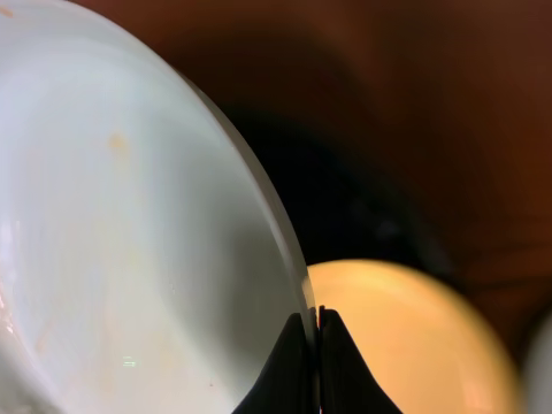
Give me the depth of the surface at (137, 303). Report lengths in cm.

Roughly 12.4 cm

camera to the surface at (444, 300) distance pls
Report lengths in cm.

Roughly 22.9 cm

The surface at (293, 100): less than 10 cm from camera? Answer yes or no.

No

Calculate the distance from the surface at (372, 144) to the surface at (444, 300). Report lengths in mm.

Roughly 113 mm

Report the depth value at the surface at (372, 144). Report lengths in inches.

Roughly 9.9 in

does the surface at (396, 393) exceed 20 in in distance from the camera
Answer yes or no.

No

